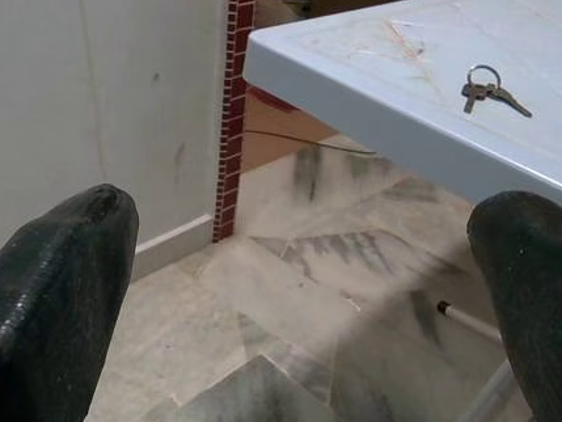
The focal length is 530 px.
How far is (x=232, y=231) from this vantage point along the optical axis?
4.453 ft

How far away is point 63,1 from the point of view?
789mm

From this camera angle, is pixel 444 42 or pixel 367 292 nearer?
pixel 444 42

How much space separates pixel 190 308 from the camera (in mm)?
1154

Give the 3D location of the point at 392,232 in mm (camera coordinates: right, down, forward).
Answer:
(297, 56, 1442)

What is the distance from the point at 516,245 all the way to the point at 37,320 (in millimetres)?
73

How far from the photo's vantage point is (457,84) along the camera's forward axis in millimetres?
436

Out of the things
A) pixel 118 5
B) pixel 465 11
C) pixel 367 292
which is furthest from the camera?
pixel 367 292

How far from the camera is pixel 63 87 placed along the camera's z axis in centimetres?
85.4

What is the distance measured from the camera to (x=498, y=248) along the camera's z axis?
0.096m

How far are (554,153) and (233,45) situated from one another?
79.6 cm

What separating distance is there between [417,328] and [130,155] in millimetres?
716

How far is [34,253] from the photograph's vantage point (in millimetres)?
68

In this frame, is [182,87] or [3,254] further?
[182,87]

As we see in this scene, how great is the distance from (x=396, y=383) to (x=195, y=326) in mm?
417

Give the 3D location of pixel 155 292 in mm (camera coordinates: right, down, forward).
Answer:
(-280, 180, 1173)

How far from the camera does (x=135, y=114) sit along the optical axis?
98.7 centimetres
